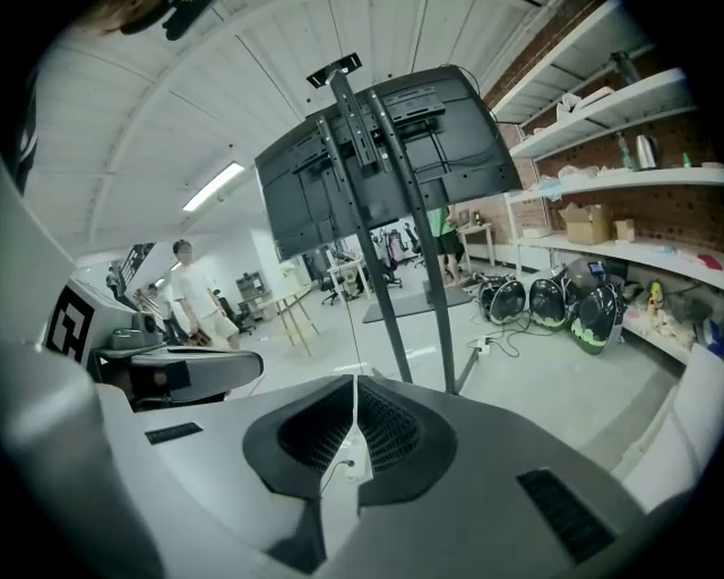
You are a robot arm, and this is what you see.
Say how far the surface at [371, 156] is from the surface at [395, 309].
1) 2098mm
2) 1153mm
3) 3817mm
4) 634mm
4)
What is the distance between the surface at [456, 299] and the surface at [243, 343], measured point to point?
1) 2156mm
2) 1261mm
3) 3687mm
3)
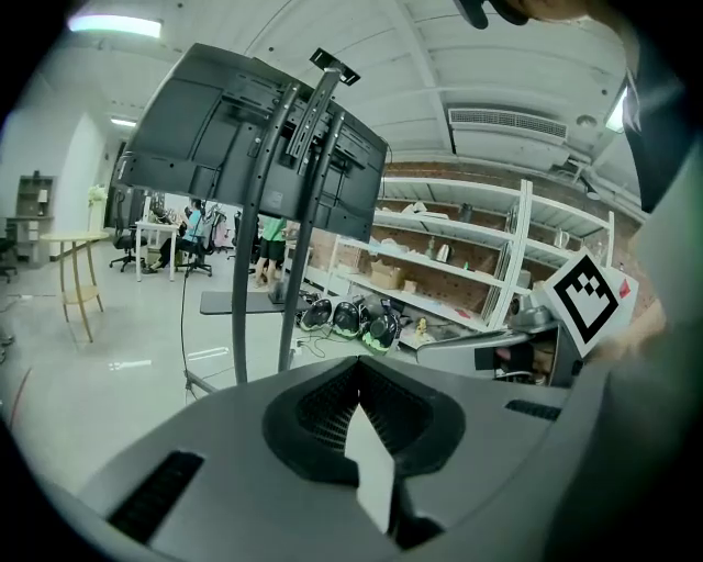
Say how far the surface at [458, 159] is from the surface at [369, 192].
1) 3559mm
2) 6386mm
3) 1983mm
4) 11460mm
3)
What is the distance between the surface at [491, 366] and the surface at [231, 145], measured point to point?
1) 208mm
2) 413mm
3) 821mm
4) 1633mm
3)
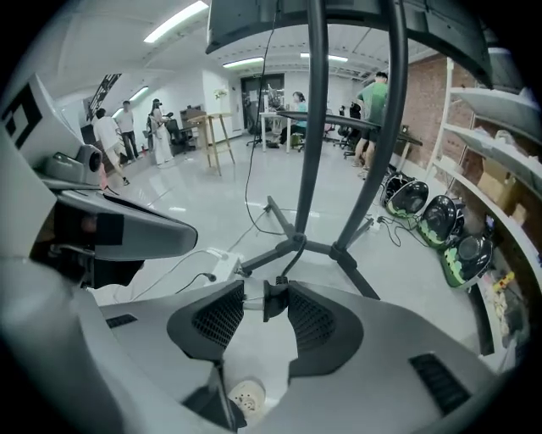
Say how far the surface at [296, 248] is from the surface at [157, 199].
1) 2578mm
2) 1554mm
2)
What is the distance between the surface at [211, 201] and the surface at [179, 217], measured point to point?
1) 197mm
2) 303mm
2)
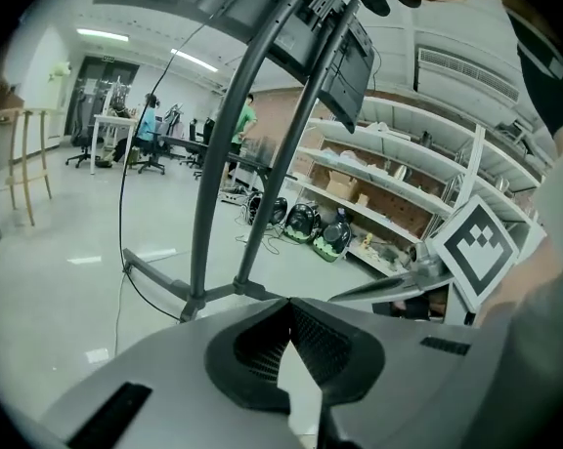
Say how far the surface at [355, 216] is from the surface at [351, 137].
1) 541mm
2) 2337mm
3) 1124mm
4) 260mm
3)
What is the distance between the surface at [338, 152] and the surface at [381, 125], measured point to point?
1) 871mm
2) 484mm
1)
